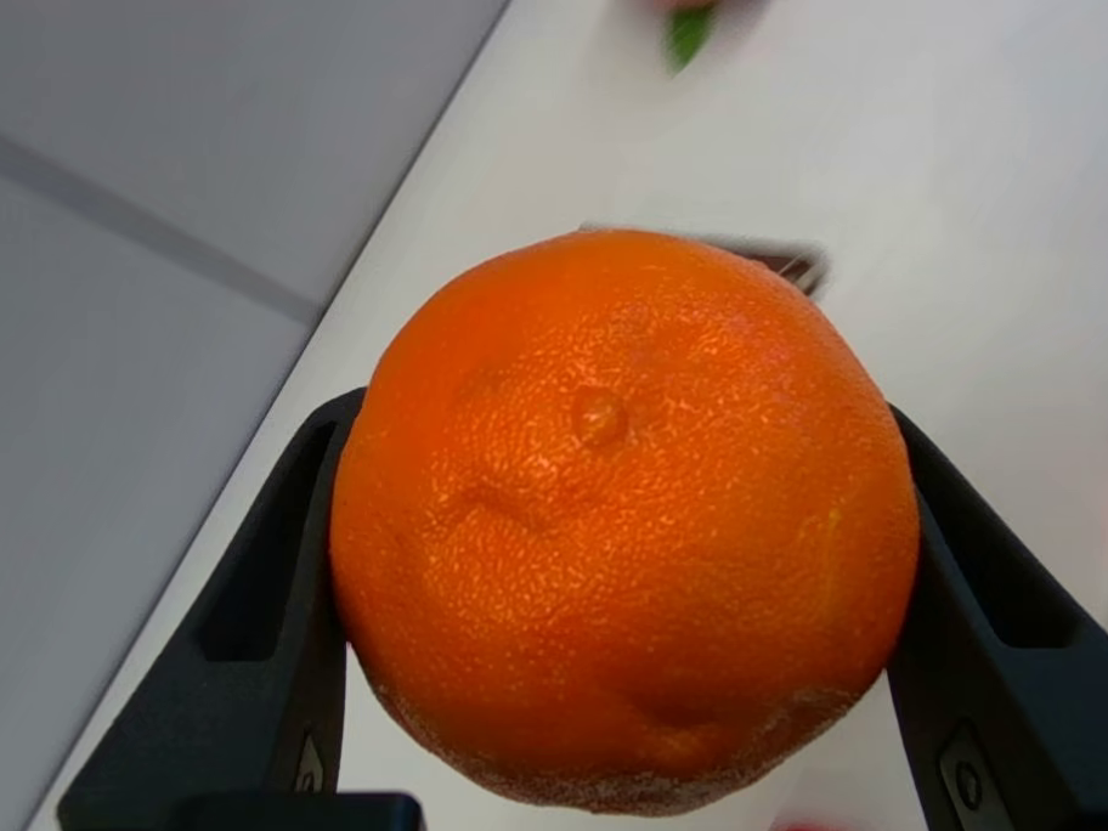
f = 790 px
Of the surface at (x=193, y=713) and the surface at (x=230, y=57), the surface at (x=193, y=713) is higher.
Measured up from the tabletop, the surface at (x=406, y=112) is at 2.0 cm.
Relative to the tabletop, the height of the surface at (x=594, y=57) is 0.0 cm.
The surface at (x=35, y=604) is 6.8 cm above the tabletop.
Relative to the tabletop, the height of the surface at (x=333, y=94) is 6.3 cm.
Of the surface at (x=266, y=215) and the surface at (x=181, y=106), the surface at (x=181, y=106) is higher.
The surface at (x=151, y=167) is 11.8 cm above the tabletop.
